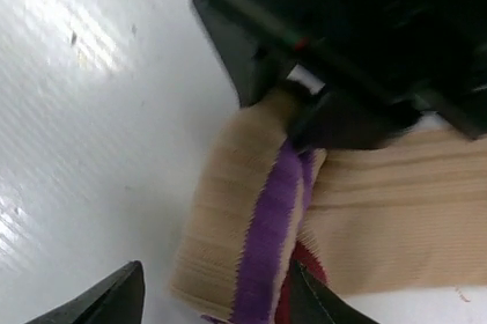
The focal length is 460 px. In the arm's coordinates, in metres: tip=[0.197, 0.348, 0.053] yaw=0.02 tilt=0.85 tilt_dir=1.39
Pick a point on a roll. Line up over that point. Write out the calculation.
Roll: at (215, 281)
Spot straight below the gripper: (210, 272)
Offset right in the image ≈ 0.002 m
Offset up in the image ≈ -0.003 m
Image right, in the arm's axes = (cos(yaw), sin(yaw)) = (cos(0.02), sin(0.02)) = (1.000, 0.020)
Image up, in the arm's axes = (-sin(yaw), cos(yaw)) = (-0.020, 1.000)
Move = offset right × image right + offset up × image up = 0.002 × (1.000, 0.020) + (-0.003) × (-0.020, 1.000) = (0.002, -0.003) m
New position = tip + move = (0.197, 0.348) + (0.002, -0.003) = (0.199, 0.345) m
Length of the move = √(0.002² + (-0.003)²) = 0.004 m
Lined up already (within 0.02 m)? 0.004 < 0.02, so yes
